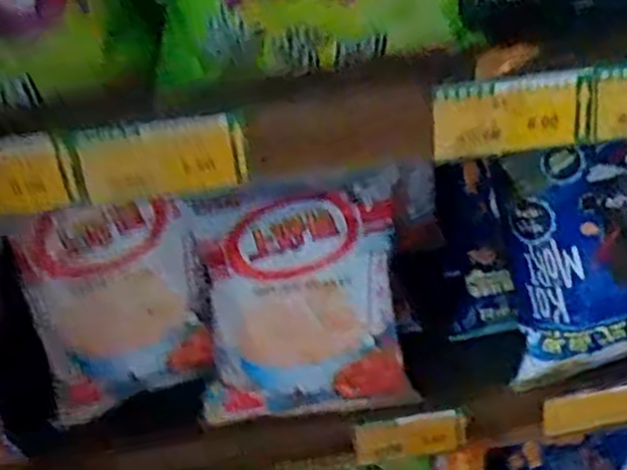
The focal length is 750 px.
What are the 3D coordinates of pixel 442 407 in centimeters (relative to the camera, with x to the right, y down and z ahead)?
(10.2, 13.7, 58.7)

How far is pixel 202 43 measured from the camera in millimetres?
366

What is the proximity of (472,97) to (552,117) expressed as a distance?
1.85 inches

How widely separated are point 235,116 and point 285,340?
0.196m

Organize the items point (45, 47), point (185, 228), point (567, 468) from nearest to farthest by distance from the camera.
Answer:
point (45, 47)
point (185, 228)
point (567, 468)

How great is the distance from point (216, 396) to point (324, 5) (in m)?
0.319

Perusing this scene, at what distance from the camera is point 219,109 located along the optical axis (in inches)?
15.47

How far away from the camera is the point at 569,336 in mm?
530

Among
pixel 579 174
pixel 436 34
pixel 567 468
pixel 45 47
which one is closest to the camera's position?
pixel 45 47

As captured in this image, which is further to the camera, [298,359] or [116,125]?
[298,359]

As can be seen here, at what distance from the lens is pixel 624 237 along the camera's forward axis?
492 millimetres

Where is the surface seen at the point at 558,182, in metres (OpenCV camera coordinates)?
(0.161, -0.034, 0.488)

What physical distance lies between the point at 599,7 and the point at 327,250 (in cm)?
23.8

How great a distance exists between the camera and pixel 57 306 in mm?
540

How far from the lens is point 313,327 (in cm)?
53.0

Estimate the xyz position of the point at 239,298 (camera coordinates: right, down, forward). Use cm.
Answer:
(-5.1, 4.4, 51.8)

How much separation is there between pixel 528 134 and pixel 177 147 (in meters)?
0.191

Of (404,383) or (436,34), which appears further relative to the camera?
(404,383)

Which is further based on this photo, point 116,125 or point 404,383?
point 404,383

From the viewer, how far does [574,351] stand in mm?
535

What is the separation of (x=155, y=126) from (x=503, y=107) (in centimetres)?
18.6

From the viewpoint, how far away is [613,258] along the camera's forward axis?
502 mm

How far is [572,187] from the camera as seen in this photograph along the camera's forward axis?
1.600 feet
